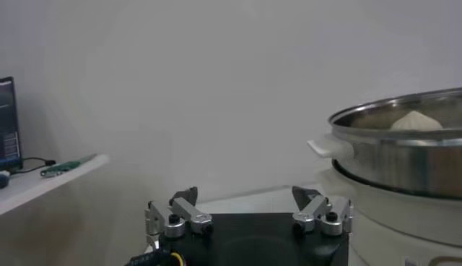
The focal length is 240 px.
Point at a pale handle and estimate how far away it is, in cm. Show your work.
Pixel: (333, 148)
Opposite edges: (309, 146), (351, 146)
Apparent size = 351 - 309 = 42 px
Actual size ≈ 6.2 cm
Distance = focal length * actual size / apparent size = 240 * 6.2 / 42 = 35.4 cm
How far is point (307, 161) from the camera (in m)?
0.67
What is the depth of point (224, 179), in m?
0.70
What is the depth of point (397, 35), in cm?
59.3
